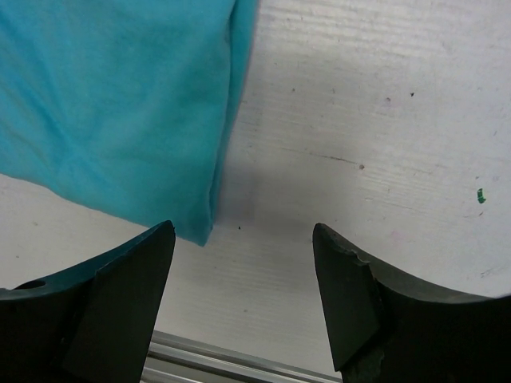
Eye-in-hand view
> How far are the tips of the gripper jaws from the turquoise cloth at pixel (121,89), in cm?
8.8 cm
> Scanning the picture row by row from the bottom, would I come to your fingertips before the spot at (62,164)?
yes
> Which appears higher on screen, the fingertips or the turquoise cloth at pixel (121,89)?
the turquoise cloth at pixel (121,89)
